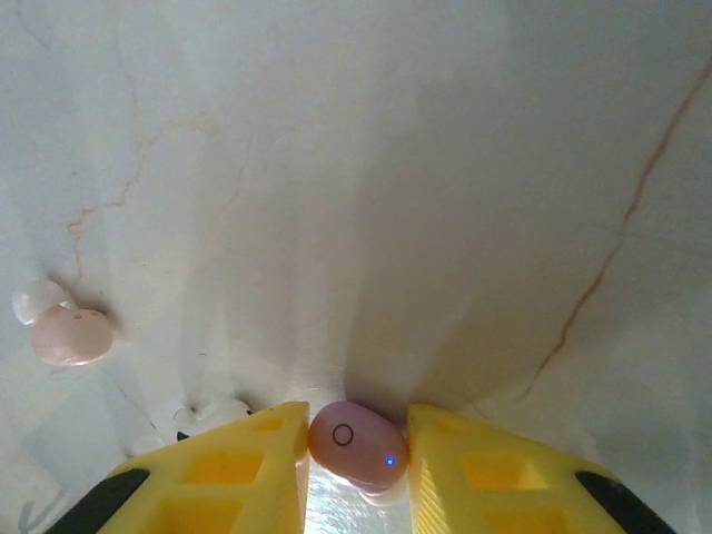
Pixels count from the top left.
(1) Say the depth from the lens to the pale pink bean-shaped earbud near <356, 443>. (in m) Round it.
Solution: Roughly 0.09 m.
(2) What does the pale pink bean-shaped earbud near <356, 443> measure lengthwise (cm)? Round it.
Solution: My estimate is 2 cm.
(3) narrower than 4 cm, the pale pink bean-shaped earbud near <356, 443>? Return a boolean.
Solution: true
